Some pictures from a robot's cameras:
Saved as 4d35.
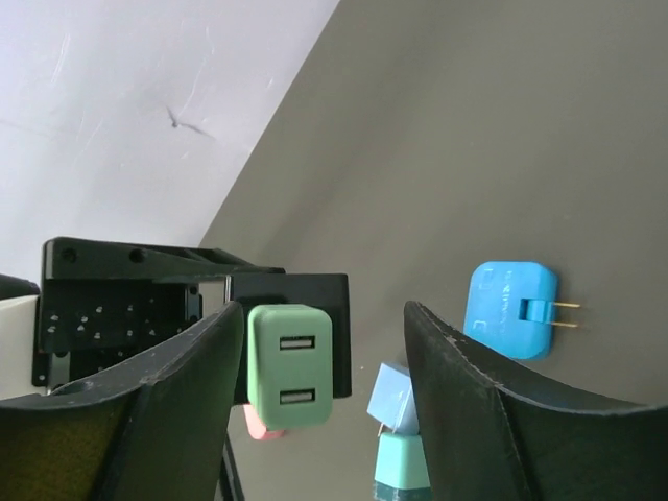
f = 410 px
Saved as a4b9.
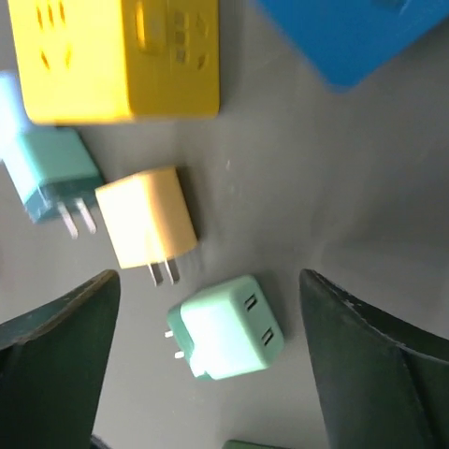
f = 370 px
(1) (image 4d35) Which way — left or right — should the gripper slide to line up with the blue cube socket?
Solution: right
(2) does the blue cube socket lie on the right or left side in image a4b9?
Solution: left
